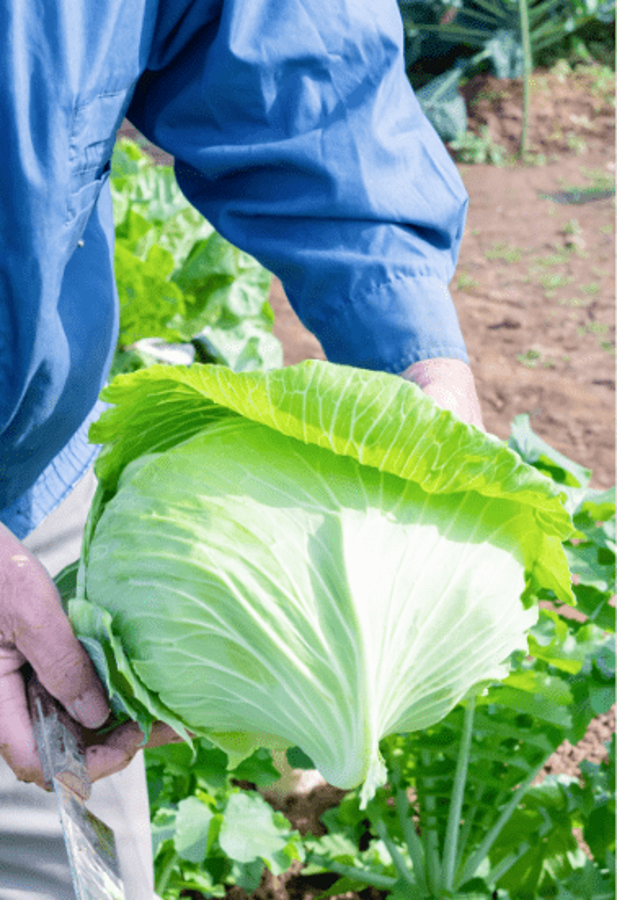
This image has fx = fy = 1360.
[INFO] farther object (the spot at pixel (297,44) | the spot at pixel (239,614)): spot at pixel (297,44)
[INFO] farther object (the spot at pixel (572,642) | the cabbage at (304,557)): spot at pixel (572,642)
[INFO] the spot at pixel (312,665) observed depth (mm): 615
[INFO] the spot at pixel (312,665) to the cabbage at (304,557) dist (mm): 49
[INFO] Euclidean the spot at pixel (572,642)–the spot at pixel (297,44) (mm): 420
